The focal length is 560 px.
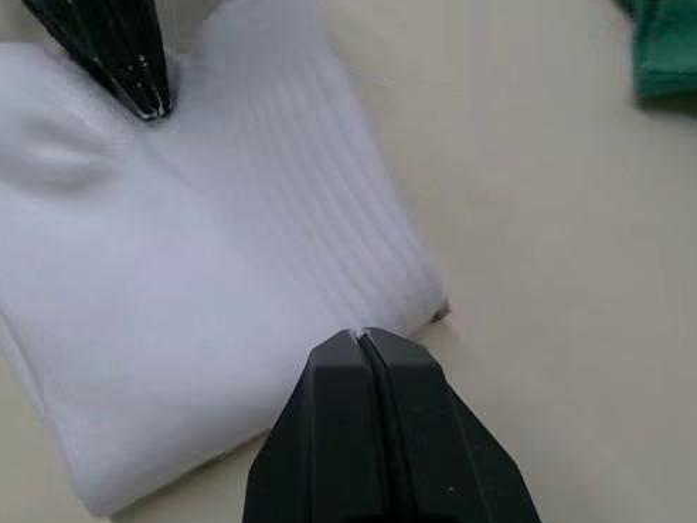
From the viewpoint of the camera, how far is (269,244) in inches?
4.63

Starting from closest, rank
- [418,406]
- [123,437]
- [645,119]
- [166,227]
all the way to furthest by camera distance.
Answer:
[418,406] → [123,437] → [166,227] → [645,119]

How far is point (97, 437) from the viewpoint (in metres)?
0.095

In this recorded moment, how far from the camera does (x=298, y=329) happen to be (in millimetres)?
106

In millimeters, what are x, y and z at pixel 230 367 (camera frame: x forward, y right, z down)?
(100, -22, 20)

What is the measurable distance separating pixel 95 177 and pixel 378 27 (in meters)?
0.099

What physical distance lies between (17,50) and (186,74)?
0.130 ft

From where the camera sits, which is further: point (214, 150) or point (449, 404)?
point (214, 150)

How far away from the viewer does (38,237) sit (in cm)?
11.5

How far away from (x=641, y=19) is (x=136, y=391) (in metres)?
0.184

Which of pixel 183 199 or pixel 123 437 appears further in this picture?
pixel 183 199

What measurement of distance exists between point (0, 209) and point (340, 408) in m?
0.094

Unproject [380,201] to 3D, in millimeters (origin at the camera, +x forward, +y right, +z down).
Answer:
(120, 7, -13)

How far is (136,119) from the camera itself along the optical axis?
0.130 meters

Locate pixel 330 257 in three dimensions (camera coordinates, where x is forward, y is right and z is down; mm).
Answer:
(115, -4, -1)

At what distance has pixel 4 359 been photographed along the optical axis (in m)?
0.108

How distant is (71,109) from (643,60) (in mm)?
157

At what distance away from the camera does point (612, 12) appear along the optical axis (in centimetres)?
18.7

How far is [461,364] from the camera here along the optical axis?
0.115 metres

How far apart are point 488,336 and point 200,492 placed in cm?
6.6

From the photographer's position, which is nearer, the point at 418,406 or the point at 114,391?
the point at 418,406

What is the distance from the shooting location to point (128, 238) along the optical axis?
117 mm

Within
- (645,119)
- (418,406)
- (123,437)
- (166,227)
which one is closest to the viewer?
(418,406)
